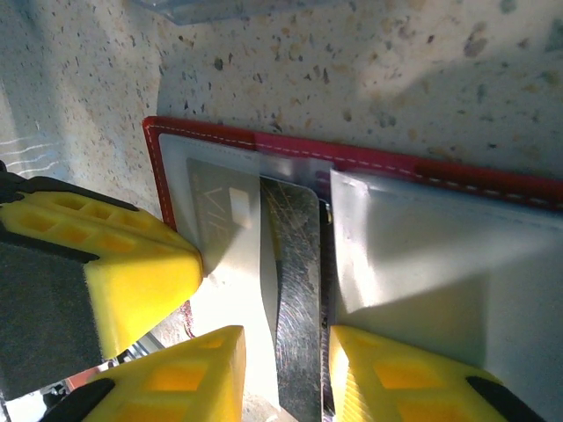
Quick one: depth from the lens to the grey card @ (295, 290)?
Looks like 9.7 cm.
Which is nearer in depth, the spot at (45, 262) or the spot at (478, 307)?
The spot at (478, 307) is nearer.
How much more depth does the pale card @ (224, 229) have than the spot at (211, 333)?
Something like 2.7 cm.
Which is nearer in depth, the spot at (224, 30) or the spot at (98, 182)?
Looks like the spot at (224, 30).
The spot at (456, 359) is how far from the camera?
It's roughly 7.1 cm from the lens.
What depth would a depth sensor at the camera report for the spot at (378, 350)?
Close to 7.4 cm.
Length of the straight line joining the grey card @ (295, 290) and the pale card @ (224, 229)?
They're about 3.1 cm apart.
